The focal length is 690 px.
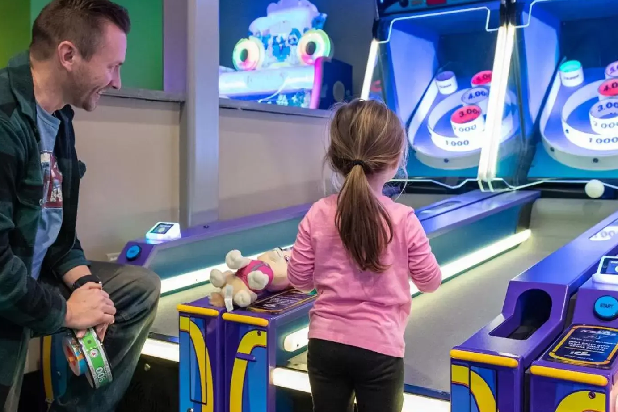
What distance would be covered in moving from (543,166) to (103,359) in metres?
2.86

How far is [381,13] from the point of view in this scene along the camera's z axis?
4.19m

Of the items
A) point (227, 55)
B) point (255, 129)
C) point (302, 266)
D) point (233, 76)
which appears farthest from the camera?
point (227, 55)

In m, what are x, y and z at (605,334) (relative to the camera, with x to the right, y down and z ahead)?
(0.69, 0.30, 1.60)

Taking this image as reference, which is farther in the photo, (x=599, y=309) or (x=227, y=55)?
(x=227, y=55)

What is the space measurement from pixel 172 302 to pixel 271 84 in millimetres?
3068

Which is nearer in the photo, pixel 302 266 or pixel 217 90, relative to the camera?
pixel 302 266

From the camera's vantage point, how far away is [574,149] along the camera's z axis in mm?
3637

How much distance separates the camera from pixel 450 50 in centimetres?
437

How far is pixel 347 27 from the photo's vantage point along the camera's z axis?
228 inches

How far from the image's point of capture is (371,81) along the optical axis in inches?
165

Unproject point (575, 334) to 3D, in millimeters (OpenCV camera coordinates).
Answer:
(620, 299, 1612)

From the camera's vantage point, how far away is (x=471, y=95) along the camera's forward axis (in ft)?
13.4

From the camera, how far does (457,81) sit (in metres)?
4.23

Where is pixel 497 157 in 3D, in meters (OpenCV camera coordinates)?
(1.01, -0.26, 3.69)

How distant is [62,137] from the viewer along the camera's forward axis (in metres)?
1.69

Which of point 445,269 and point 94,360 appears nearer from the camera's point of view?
point 94,360

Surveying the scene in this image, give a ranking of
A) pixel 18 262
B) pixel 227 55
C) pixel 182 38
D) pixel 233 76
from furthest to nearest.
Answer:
pixel 227 55
pixel 233 76
pixel 182 38
pixel 18 262

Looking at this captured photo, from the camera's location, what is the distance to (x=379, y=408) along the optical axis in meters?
1.55

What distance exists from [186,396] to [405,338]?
0.68 metres

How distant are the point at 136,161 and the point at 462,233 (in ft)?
4.64

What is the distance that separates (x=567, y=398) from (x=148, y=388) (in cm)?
133

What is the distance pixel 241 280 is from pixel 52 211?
1.88 ft
